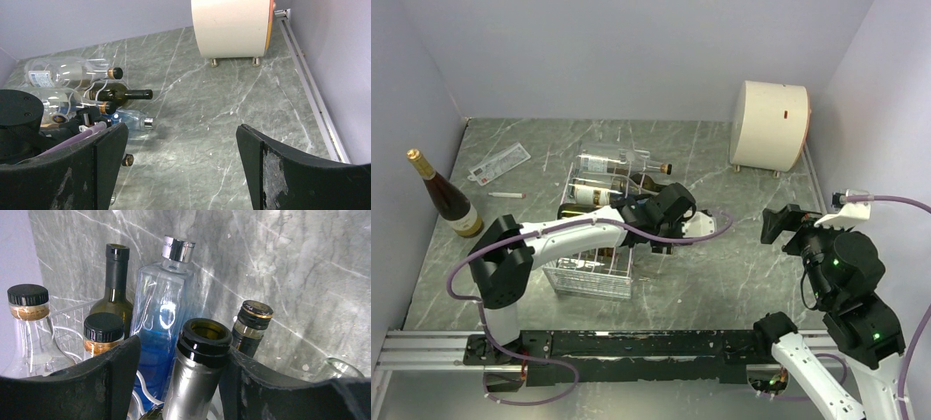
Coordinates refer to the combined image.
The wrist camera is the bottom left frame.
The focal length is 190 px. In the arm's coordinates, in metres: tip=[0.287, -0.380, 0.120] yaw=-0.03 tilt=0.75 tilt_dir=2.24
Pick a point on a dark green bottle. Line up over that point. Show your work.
Dark green bottle: at (115, 280)
Where the gripper would land: (225, 305)
Error right in the image: about -0.137 m
Error up in the image: about 0.026 m
Image right, in the arm's axes = (cos(yaw), sin(yaw)) = (cos(-0.03), sin(-0.03)) = (1.000, -0.030)
Image up, in the arm's axes = (-sin(yaw), cos(yaw)) = (0.030, 1.000)
Move = error right * image right + error up * image up = -0.137 * (1.000, -0.030) + 0.026 * (0.030, 1.000) = (-0.136, 0.030) m
Goal = tip + move = (0.287, -0.380) + (-0.136, 0.030) = (0.151, -0.350) m
Distance to move = sqrt((-0.136)^2 + 0.030^2) = 0.139 m
Already lined up (within 0.02 m)? 0.139 >= 0.02, so no
